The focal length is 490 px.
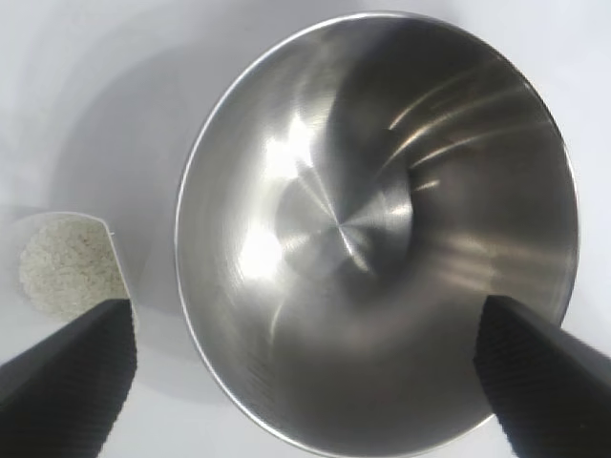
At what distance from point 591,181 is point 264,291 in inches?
9.99

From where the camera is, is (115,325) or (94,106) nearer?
(115,325)

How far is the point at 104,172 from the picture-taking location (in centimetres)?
28.4

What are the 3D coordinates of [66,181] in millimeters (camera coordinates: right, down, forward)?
(-139, -20, 280)

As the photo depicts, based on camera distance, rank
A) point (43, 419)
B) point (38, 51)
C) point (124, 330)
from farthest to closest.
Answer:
point (38, 51) > point (124, 330) > point (43, 419)

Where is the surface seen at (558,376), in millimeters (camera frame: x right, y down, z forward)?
(44, 29, 89)

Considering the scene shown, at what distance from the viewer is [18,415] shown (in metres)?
0.077

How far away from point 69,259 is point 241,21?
0.168 meters

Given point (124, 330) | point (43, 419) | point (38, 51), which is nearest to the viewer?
point (43, 419)

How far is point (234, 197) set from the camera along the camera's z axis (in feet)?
0.921

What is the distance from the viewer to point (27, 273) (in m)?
0.268

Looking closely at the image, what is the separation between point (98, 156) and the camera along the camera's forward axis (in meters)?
0.283

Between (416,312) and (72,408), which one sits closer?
(72,408)

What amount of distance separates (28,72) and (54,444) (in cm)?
24.6

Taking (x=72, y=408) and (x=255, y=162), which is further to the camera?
(x=255, y=162)

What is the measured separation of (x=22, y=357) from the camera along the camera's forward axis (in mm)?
91

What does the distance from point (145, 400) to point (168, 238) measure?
101 millimetres

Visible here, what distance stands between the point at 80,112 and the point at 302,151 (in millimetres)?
127

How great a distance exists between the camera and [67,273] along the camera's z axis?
0.272 meters

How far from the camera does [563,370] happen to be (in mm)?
88

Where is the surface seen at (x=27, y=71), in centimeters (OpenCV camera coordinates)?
(-15.7, -8.0, 27.2)

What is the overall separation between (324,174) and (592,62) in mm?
215

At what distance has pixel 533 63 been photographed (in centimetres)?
34.2
